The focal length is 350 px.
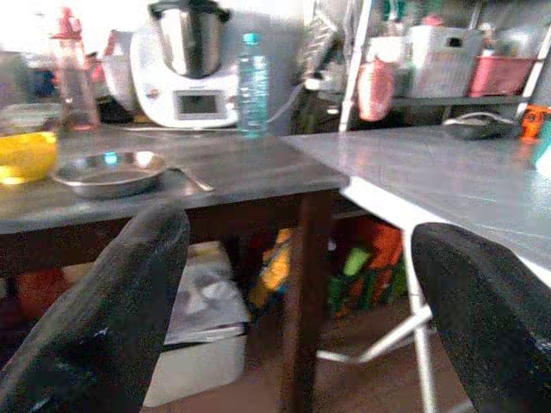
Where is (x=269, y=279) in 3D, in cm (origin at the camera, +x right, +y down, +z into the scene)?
(-2.2, 22.6, 106.8)

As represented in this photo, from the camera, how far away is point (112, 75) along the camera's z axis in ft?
3.145

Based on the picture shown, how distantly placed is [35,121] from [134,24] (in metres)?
0.431

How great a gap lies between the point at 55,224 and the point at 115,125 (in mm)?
571

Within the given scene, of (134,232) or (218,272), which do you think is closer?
(134,232)

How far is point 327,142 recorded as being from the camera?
0.854 metres

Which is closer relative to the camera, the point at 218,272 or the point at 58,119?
the point at 58,119

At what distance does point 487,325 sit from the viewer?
6.9cm

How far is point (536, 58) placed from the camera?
1177 millimetres

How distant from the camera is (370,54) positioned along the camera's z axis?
1.126m

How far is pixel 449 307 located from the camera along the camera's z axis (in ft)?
0.269

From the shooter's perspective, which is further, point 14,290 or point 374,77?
point 14,290

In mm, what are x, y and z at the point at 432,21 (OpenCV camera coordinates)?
(448, -528, 997)

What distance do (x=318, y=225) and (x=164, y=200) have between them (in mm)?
284

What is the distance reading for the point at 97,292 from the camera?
0.205ft

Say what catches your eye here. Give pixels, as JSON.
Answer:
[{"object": "water bottle", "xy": [254, 83]}]

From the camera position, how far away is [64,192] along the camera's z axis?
522mm

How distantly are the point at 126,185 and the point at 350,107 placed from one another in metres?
0.665
